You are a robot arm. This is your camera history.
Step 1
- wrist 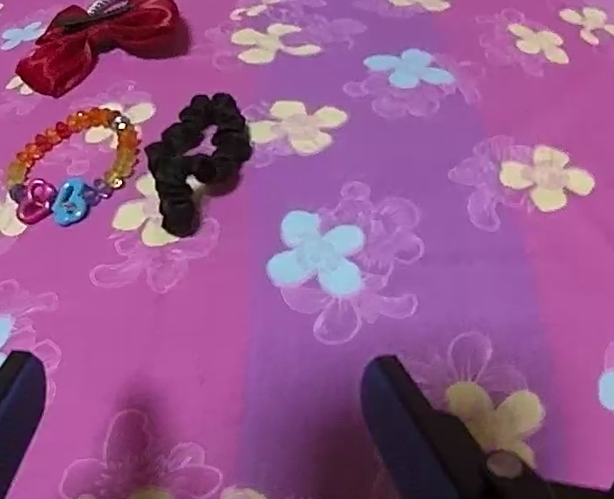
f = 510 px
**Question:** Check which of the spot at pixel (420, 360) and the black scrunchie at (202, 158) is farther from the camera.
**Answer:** the black scrunchie at (202, 158)

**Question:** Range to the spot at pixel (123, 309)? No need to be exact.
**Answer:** approx. 18 cm

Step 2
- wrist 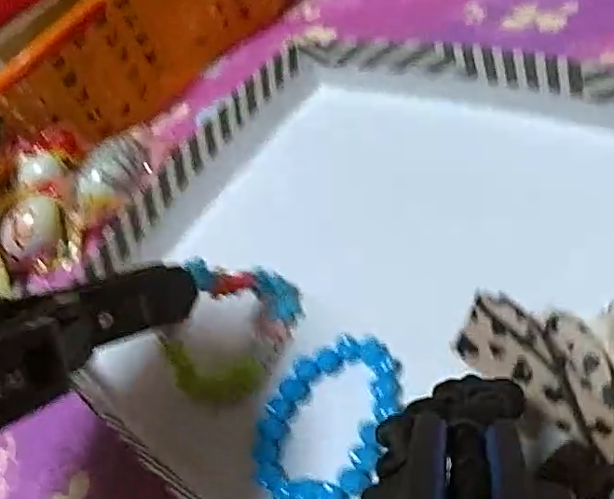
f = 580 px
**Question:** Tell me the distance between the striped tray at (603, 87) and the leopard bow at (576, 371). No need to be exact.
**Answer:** approx. 13 cm

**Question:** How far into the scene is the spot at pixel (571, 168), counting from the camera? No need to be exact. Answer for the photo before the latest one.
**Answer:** approx. 21 cm

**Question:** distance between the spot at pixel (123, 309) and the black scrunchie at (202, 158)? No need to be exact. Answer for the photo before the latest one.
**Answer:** approx. 7 cm

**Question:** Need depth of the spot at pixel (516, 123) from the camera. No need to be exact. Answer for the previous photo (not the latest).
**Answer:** approx. 22 cm

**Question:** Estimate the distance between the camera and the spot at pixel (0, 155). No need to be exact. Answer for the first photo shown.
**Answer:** approx. 23 cm

